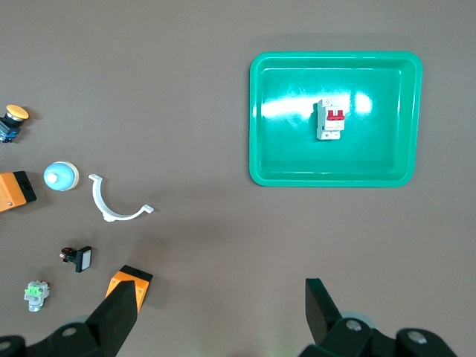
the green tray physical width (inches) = 13.2
